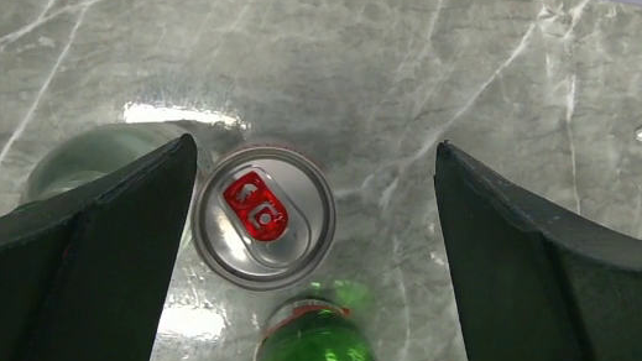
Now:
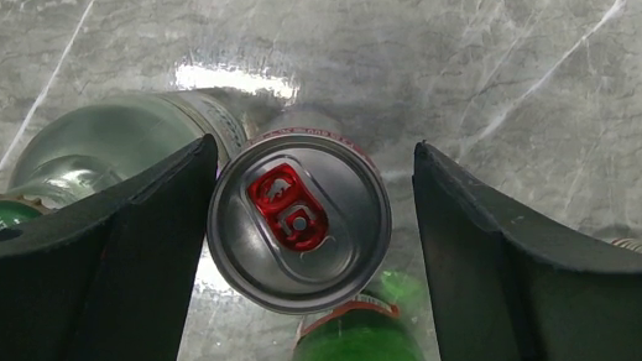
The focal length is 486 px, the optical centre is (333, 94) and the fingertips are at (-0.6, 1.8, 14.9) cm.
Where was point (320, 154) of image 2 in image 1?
[282, 164]
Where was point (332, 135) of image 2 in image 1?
[292, 150]
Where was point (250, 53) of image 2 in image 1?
[214, 89]
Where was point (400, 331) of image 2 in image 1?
[353, 330]
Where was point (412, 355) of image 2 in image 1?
[366, 351]
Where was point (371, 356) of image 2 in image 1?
[328, 350]
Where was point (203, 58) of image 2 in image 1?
[172, 94]
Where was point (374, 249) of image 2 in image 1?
[327, 239]
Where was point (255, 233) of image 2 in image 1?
[229, 227]
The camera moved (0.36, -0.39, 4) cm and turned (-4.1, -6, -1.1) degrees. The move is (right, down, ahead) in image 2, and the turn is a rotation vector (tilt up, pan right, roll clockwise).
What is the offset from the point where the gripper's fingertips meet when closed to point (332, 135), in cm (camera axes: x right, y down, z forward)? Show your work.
In image 1: (292, 150)
Lens distortion: small
Corrected for the turn = (292, 150) rotated by (4.1, 6, 1.1) degrees = (342, 115)
Shift in y = 115 - 135 = -20 px
Pixels from centre = 115 - 94 = 21 px
Depth = (focal length * move down - pixels from centre * move ahead) / shift = (486 * (-0.39) - 21 * 4) / (-20) = (-189.54 - 84) / (-20) = -273.54 / (-20) = 13.7 cm
Right of the camera = (x - centre x) * depth / focal length = (332 - 333) * 13.7 / 486 = 0.0 cm
Down from the camera = (y - centre y) * depth / focal length = (135 - 94) * 13.7 / 486 = 1.2 cm
Offset = (right, down, depth) - fingertips = (0.0, 1.2, 13.7) - (-0.6, 1.8, 14.9) = (0.6, -0.6, -1.2) cm
Between the fingers? maybe
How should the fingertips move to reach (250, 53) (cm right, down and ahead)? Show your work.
In image 1: (214, 89)
Lens distortion: small
Corrected for the turn = (214, 89) rotated by (4.1, 6, 1.1) degrees = (267, 53)
Shift in x = 267 - 250 = 17 px
Pixels from centre = 267 - 333 = -66 px
Depth = (focal length * move right - pixels from centre * move ahead) / shift = (486 * 0.36 - (-66) * 4) / 17 = (174.96 - (-264)) / 17 = 438.96 / 17 = 25.8 cm
Right of the camera = (x - centre x) * depth / focal length = (250 - 333) * 25.8 / 486 = -4.4 cm
Down from the camera = (y - centre y) * depth / focal length = (53 - 94) * 25.8 / 486 = -2.2 cm
Offset = (right, down, depth) - fingertips = (-4.4, -2.2, 25.8) - (-0.6, 1.8, 14.9) = (-3.8, -4.0, 10.9) cm
Between the fingers? no
